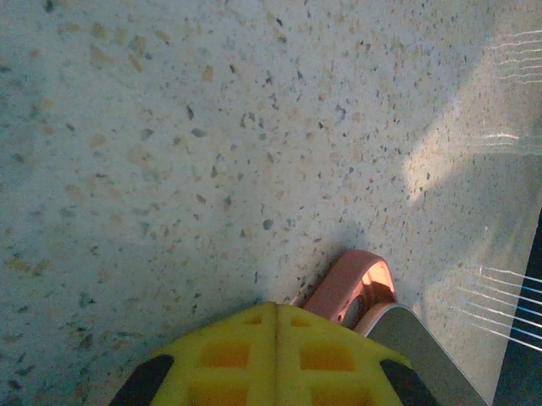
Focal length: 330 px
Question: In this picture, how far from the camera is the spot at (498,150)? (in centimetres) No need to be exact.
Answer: 26 cm, roughly.

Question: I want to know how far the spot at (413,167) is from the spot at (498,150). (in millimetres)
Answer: Around 164 mm.

